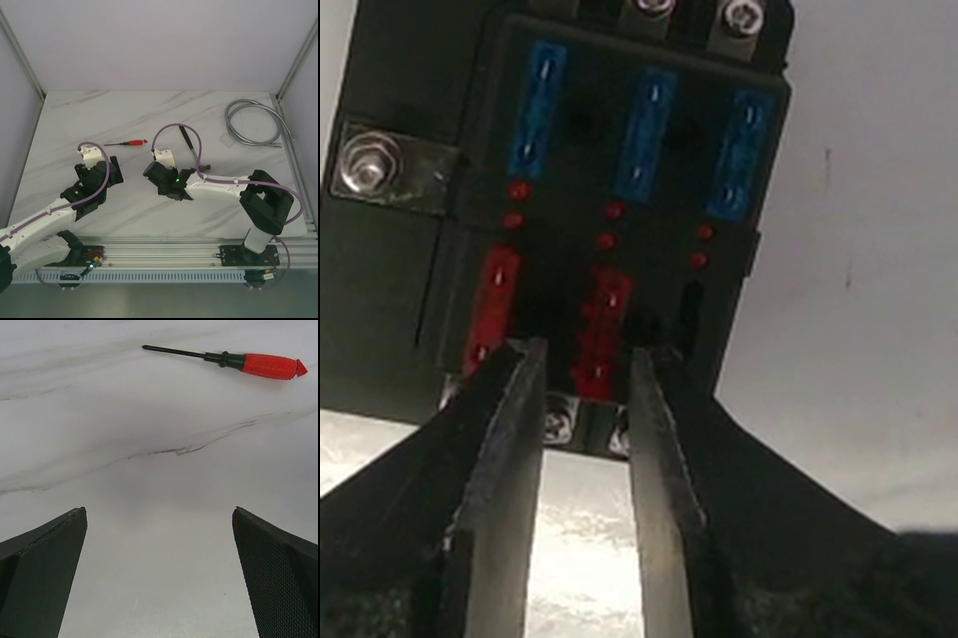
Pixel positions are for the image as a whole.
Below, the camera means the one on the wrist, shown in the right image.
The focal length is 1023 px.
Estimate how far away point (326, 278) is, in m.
0.170
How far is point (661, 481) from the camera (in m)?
0.112
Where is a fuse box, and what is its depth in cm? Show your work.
Location: (573, 198)
Opposite edges: (327, 143), (760, 230)
Size in pixels = sqrt((760 - 327)**2 + (230 - 143)**2) = 442 px
Actual size ~ 7.1 cm
Distance from the camera = focal length * actual size / size in pixels = 1023 * 7.1 / 442 = 16.4 cm
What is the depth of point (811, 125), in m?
0.178
